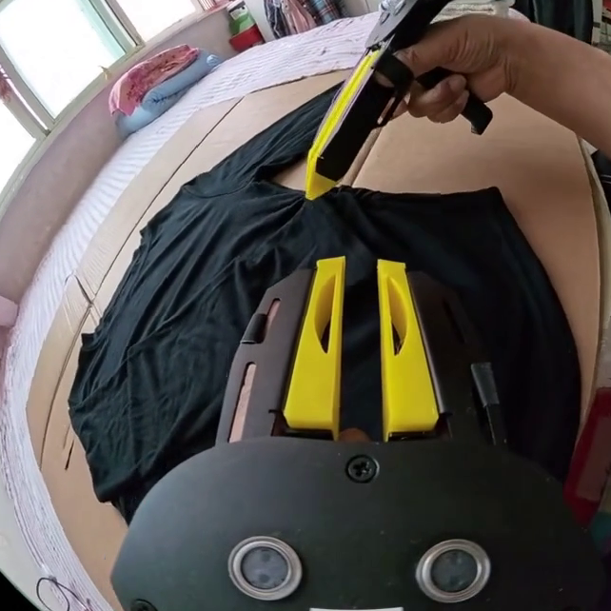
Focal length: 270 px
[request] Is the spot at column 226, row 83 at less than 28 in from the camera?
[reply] no
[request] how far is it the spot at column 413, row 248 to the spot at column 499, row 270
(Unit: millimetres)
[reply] 85 mm
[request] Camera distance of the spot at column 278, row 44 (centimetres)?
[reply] 104.4 cm
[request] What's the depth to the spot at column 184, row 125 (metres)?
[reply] 0.857 m
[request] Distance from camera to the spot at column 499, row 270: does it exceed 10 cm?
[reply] yes
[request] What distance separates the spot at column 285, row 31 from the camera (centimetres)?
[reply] 144.5 cm
